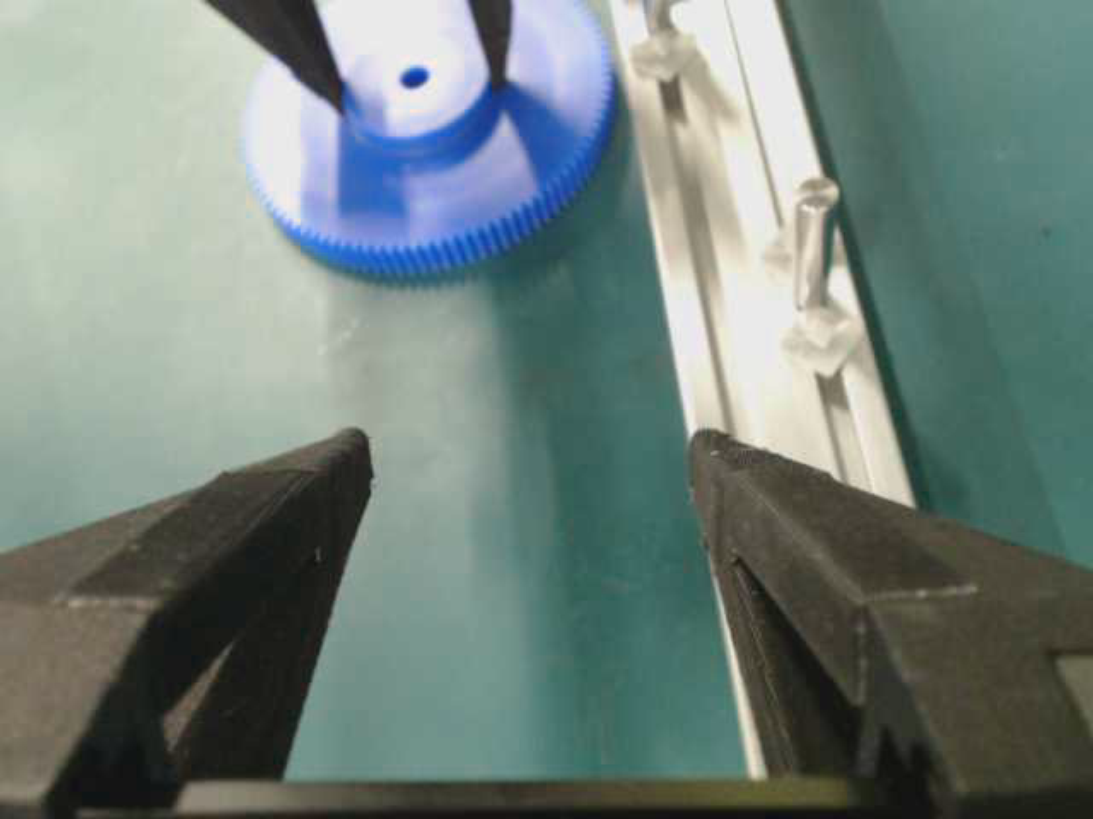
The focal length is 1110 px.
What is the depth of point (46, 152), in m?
0.461
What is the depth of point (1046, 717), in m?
0.078
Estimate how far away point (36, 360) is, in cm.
41.0
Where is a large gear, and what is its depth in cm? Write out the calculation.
Position in the image: (441, 169)
Endpoints: (245, 139), (607, 139)
Apparent size = 607 − 245 = 362 px
True size ≈ 13.9 cm
Distance from the camera = focal length × true size ÷ apparent size = 1110 × 13.9 ÷ 362 = 42.6 cm
